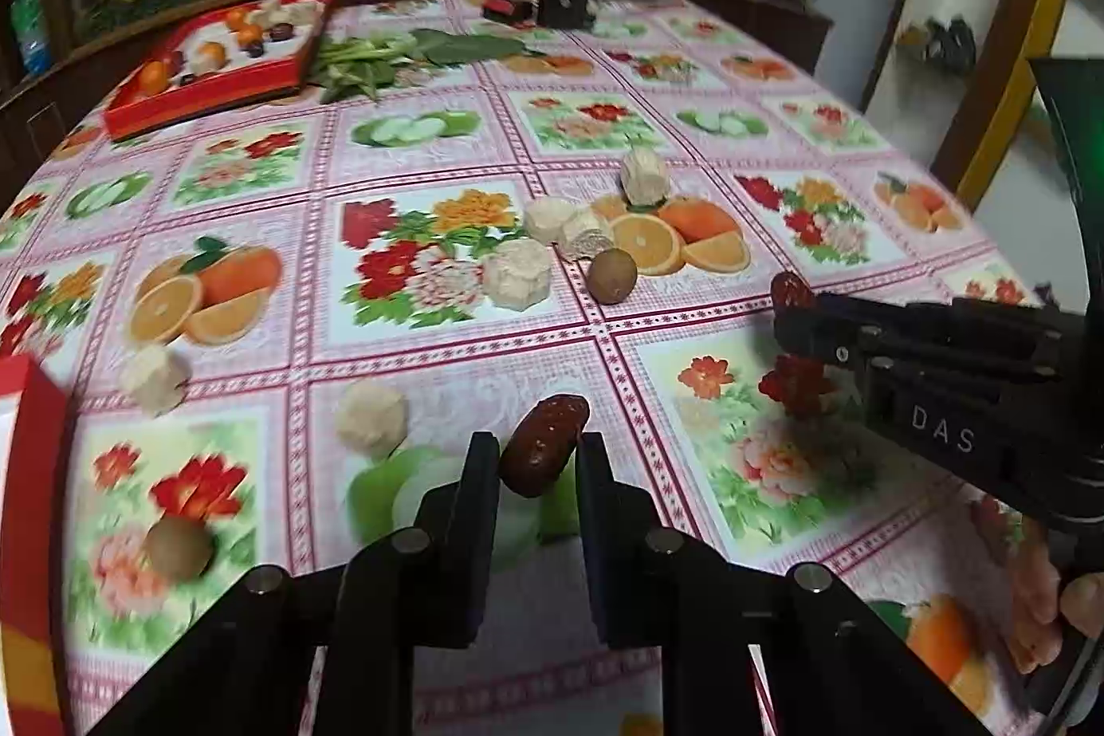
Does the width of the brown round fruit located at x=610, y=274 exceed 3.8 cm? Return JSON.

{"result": false}

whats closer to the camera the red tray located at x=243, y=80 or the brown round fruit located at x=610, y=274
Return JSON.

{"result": "brown round fruit"}

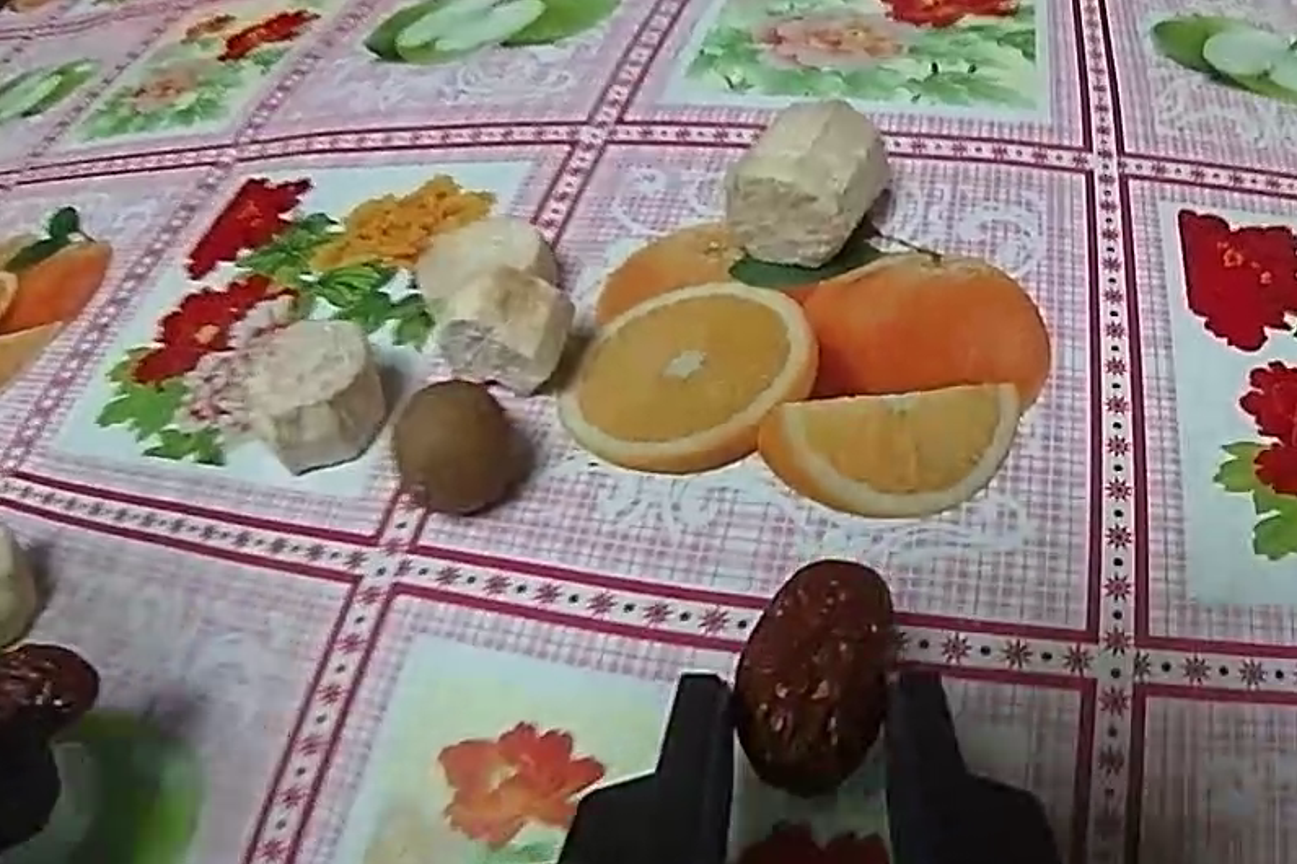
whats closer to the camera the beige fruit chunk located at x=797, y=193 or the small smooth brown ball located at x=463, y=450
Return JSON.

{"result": "small smooth brown ball"}

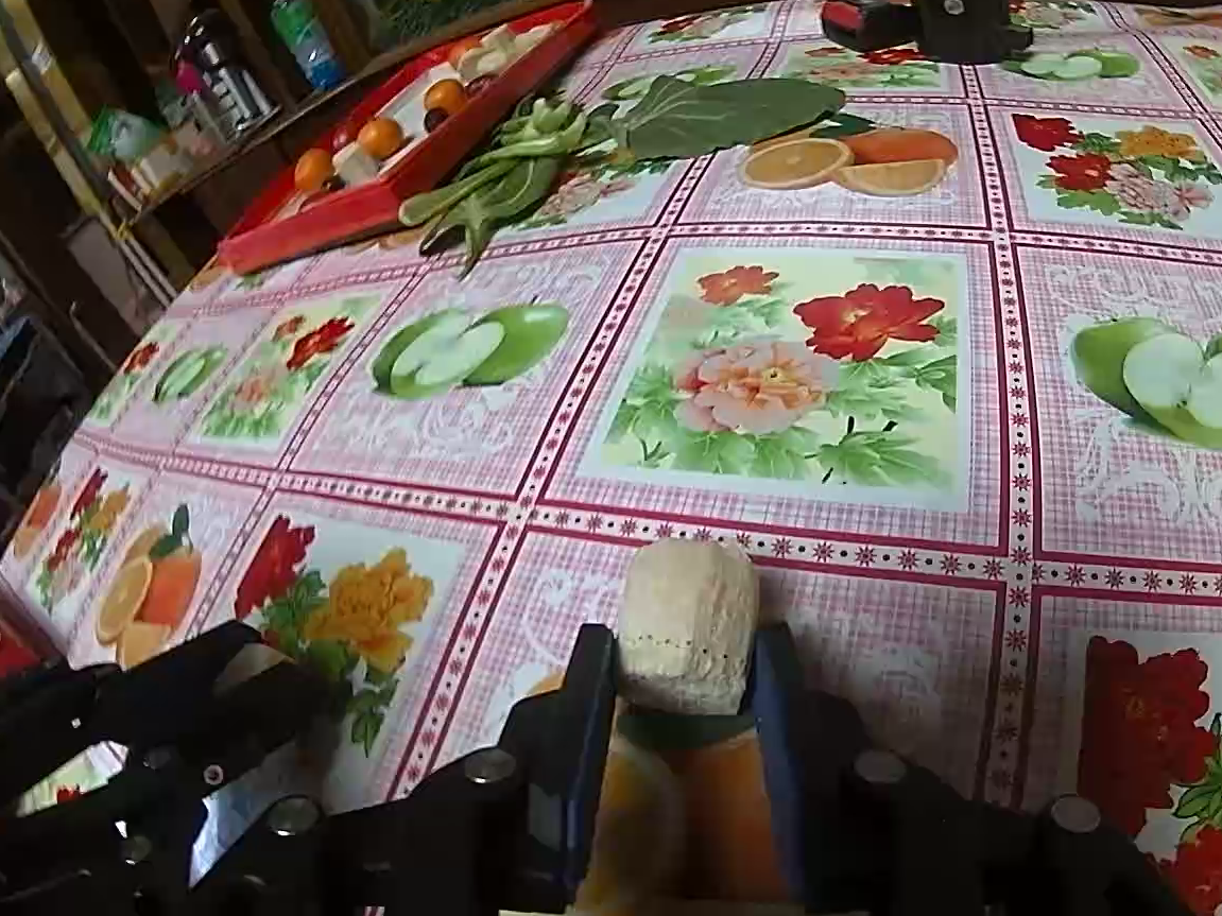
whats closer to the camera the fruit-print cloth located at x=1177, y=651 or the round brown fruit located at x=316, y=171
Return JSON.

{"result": "fruit-print cloth"}

